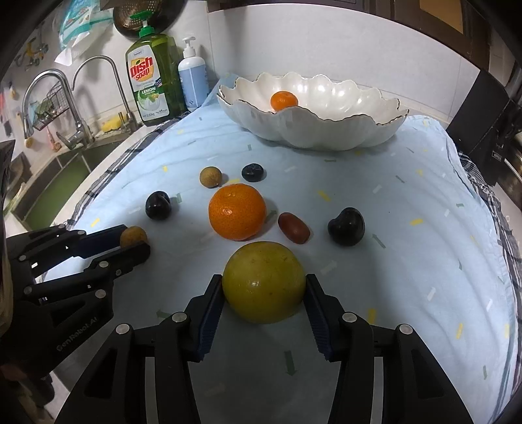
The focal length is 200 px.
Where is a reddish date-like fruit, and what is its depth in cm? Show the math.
Position in the image: (294, 227)
Edges: (280, 214), (306, 241)
Size in pixels = sqrt((306 - 280)^2 + (241 - 214)^2) = 37 px
Physical size: about 3.0 cm
Depth = focal length * physical size / size in pixels = 200 * 3.0 / 37 = 16.2 cm
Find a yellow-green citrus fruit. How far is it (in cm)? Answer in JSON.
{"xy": [263, 282], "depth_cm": 9.3}
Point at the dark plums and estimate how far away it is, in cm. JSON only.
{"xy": [346, 226], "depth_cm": 13.8}
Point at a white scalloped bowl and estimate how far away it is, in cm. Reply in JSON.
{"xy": [343, 130], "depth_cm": 17.4}
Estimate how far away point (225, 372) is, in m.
0.095
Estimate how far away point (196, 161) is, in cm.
23.5
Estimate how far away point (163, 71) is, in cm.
28.5
